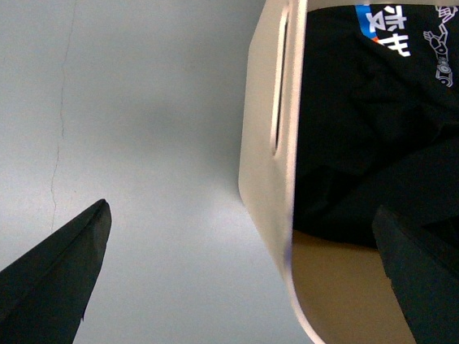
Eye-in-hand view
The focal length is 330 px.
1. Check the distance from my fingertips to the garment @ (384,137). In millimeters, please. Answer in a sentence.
The Euclidean distance from the gripper fingertips to the garment @ (384,137) is 253mm.
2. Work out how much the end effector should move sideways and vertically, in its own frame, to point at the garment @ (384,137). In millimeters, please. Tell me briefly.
Move the gripper 153mm right and 70mm down.
